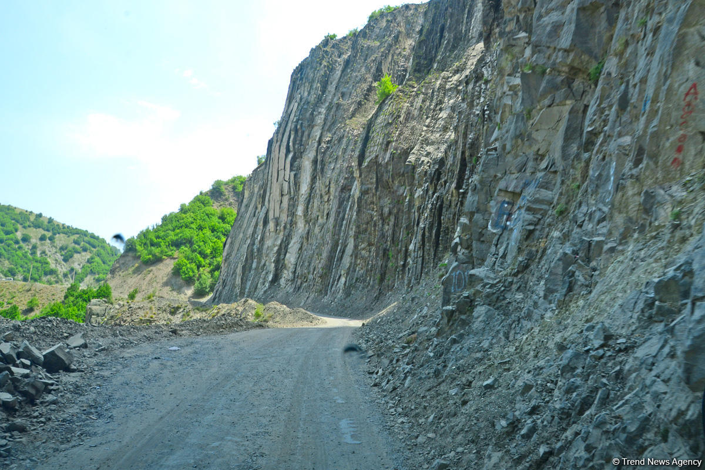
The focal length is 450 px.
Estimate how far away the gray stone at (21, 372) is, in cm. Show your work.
Edge pixels: (10, 369), (30, 373)
Actual size ≈ 30.3 cm
Size in the image = √((30 − 10)² + (373 − 369)²) = 20 px
Distance = focal length × actual size / size in the image = 450 × 30.3 / 20 = 681.8 cm
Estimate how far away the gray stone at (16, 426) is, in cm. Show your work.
Edge pixels: (6, 426), (27, 429)
Actual size ≈ 26.6 cm
Size in the image = √((27 − 6)² + (429 − 426)²) = 21 px
Distance = focal length × actual size / size in the image = 450 × 26.6 / 21 = 570.0 cm
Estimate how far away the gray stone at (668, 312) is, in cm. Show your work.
Edge pixels: (653, 311), (679, 311)
Actual size ≈ 25.0 cm
Size in the image = 679 − 653 = 26 px
Distance = focal length × actual size / size in the image = 450 × 25.0 / 26 = 432.7 cm
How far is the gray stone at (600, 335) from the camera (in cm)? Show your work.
Edge pixels: (591, 346), (610, 331)
Actual size ≈ 25.4 cm
Size in the image = √((610 − 591)² + (346 − 331)²) = 24 px
Distance = focal length × actual size / size in the image = 450 × 25.4 / 24 = 476.2 cm
